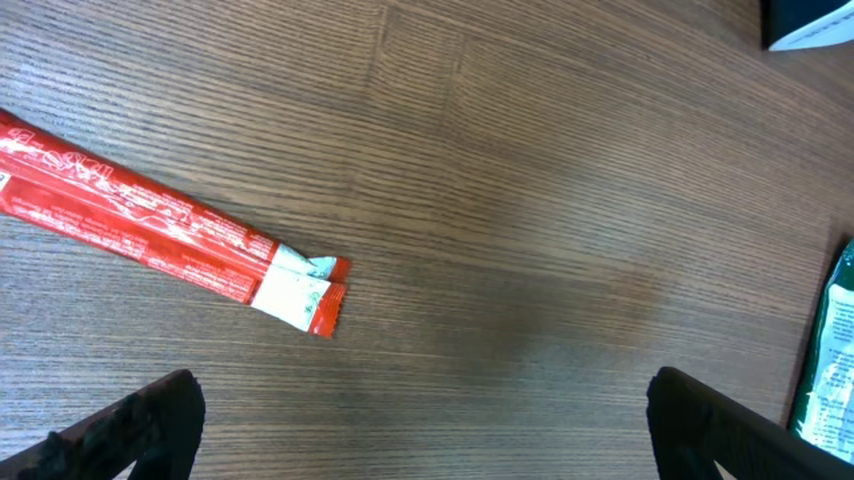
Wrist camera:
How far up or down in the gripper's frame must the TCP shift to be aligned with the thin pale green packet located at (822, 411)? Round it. Move the gripper 7 in down.
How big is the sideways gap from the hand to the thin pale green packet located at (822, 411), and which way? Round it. 11 in to the right, roughly.
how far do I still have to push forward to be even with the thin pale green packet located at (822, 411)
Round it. About 6 in along the axis.
